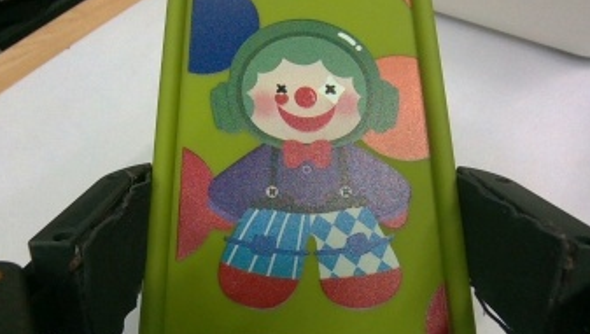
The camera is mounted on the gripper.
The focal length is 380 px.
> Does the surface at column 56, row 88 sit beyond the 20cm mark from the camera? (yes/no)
yes
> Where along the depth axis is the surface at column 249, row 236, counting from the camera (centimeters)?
It's roughly 8.3cm from the lens.
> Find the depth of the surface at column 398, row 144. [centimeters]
9.2cm from the camera.
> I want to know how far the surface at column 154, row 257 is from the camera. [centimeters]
Roughly 7.9cm.
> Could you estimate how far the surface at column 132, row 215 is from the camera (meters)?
Depth: 0.076m.
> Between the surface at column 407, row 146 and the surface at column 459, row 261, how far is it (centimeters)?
About 2.8cm, straight-line.
